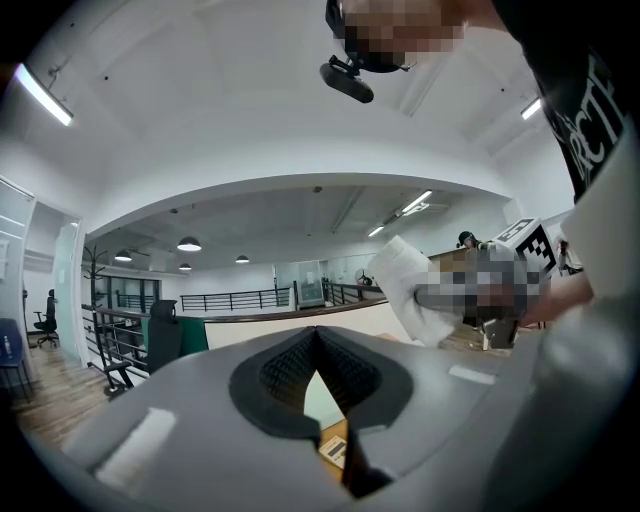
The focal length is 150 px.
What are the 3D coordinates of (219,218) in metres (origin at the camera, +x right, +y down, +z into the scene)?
(-3.147, -1.149, 4.165)

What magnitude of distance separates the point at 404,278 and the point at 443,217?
5916 millimetres

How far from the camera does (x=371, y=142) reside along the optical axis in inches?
54.00

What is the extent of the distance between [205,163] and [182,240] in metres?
2.25

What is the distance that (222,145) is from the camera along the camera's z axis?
3.899 ft

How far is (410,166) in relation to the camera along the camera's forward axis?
1.38m

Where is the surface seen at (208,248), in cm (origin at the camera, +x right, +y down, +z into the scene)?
(-530.5, -31.3, 624.8)

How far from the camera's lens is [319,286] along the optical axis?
7383 mm

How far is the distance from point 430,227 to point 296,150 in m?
5.63

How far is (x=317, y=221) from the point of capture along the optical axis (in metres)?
5.70

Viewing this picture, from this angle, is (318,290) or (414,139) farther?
(318,290)

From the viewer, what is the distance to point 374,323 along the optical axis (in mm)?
1077

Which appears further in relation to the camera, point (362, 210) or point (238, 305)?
point (238, 305)

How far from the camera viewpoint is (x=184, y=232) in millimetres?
4355

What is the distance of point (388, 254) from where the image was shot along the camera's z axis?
0.813ft

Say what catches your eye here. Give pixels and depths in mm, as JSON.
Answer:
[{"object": "cloth", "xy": [409, 289], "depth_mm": 219}]

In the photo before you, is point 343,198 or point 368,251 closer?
point 343,198

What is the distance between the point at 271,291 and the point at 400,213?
20.870 ft
